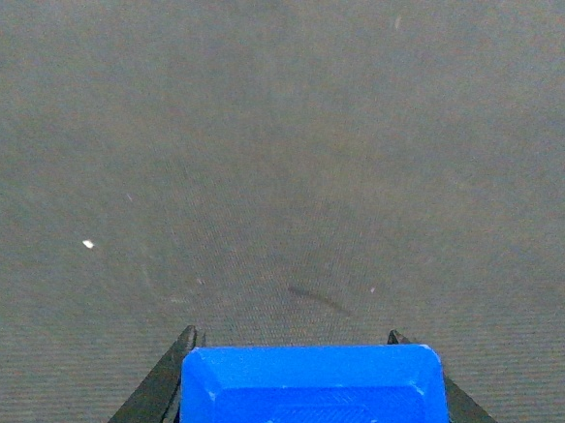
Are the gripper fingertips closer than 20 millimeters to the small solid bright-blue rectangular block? no
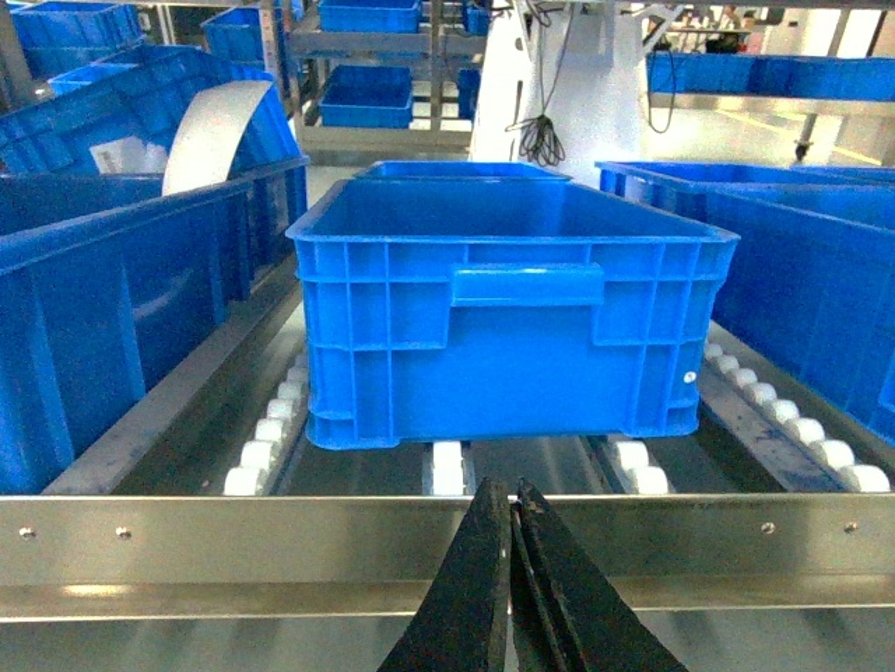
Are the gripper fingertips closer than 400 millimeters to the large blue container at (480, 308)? yes
